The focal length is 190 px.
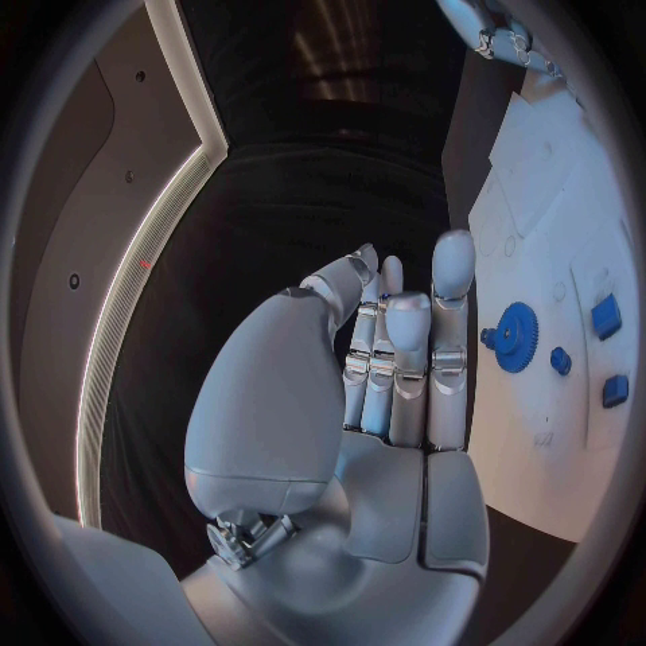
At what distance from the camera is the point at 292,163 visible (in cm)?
89.9

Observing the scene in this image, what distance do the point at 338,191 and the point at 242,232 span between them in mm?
496

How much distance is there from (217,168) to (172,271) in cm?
90.5

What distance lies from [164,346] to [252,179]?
3.074 feet

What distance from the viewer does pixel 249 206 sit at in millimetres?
878

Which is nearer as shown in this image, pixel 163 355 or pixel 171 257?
pixel 163 355

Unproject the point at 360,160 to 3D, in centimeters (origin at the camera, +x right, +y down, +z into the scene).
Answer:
(17.9, -65.9, 77.3)

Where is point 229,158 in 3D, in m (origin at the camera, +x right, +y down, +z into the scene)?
(-0.841, -1.169, 1.225)

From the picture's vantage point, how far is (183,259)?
91.4cm

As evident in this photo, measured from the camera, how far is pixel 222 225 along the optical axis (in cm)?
89.6

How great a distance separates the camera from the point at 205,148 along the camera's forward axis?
1185 millimetres

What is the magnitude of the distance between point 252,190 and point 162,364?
3.023 feet

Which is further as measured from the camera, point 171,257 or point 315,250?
point 171,257

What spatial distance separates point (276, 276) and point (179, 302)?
1.948 feet

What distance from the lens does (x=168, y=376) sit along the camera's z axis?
657mm

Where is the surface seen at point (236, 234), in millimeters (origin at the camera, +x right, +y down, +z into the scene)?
(-455, -364, 831)

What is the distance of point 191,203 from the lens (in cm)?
117.0

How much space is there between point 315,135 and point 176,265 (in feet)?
3.590

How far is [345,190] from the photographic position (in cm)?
73.6

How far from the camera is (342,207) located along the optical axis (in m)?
0.712

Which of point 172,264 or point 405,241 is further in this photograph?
point 172,264
